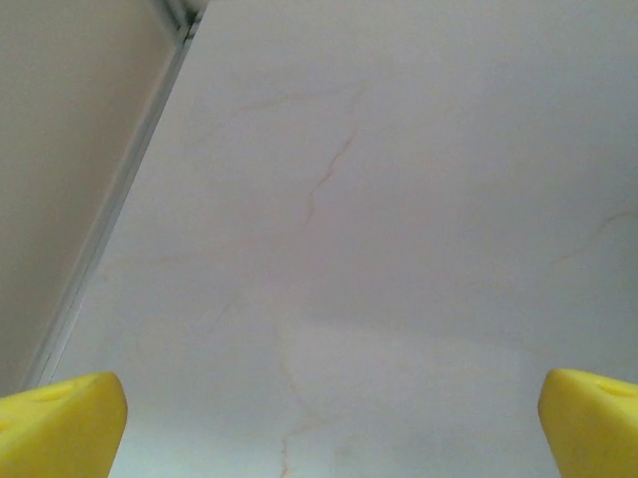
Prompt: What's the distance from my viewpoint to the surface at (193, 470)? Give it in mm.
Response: 269mm

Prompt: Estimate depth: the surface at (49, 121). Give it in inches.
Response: 14.9in

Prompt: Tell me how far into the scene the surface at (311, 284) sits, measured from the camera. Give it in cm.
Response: 31.2cm

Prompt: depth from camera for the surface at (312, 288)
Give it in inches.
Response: 12.2in

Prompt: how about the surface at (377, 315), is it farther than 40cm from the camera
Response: no

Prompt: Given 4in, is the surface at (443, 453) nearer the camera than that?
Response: no

